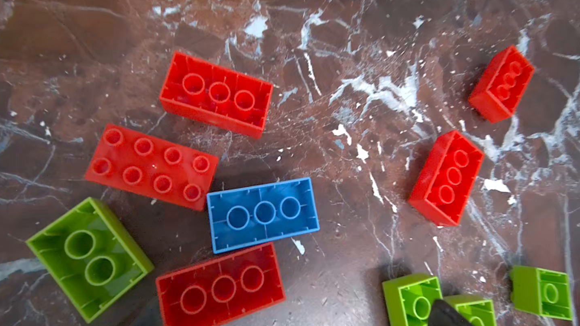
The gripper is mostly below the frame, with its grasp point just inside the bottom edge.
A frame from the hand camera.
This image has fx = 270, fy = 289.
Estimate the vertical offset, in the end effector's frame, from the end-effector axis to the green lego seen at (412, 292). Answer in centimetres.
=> In the gripper frame, the vertical correction needed to align with the green lego seen at (412, 292) is 7.0 cm down.
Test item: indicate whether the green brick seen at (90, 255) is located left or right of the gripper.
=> left
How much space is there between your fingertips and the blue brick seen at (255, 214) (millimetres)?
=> About 76 mm straight-line.
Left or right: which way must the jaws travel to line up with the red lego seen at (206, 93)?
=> My answer: left.
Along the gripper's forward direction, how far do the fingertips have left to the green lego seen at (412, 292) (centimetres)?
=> About 6.7 cm, forward only.
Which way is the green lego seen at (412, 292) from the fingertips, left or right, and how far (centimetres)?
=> Roughly 8.3 cm to the right for the green lego seen at (412, 292).
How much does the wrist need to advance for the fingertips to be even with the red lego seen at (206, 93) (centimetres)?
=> 11.8 cm along the approach axis.
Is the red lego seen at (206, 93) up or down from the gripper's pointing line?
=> To aim directly at the red lego seen at (206, 93), the end effector must shift, in its own frame, up.
